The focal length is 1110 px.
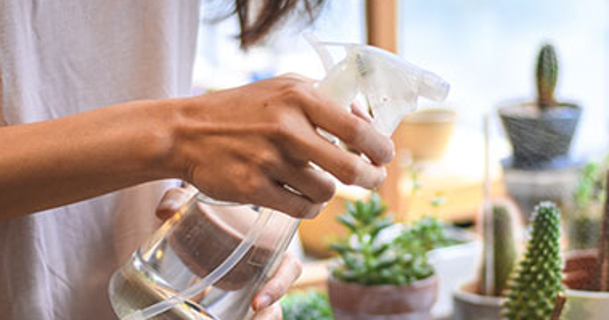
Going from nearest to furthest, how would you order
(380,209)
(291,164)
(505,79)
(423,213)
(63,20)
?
(291,164) < (63,20) < (380,209) < (423,213) < (505,79)

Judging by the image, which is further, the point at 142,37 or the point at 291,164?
the point at 142,37

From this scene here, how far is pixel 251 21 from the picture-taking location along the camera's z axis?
3.41 ft

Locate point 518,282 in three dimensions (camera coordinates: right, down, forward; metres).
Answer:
(0.19, 0.11, 0.98)

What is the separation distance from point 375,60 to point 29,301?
1.10 feet

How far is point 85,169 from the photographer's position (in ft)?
2.25

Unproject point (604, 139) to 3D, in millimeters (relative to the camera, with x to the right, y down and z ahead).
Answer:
(660, -46, 2415)

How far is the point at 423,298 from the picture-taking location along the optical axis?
43.3 inches

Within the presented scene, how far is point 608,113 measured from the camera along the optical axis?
2.38 meters

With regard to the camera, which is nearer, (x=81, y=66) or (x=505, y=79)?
(x=81, y=66)

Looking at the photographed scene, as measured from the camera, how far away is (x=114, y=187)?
2.30ft

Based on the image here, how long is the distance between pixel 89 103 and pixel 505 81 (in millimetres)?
2226

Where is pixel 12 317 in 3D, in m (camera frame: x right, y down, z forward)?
(-0.22, 0.12, 0.85)

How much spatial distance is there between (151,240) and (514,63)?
224 cm

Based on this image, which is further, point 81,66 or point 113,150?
point 81,66

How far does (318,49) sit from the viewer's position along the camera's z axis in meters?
0.73

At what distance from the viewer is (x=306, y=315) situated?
1.22 m

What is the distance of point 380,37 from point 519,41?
1.39 metres

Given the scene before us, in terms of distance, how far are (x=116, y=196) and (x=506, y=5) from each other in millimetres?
1993

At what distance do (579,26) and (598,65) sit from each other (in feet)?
0.45

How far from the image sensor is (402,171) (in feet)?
5.34

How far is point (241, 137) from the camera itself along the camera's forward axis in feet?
2.12

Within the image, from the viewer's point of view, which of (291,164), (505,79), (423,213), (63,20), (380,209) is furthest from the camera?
(505,79)
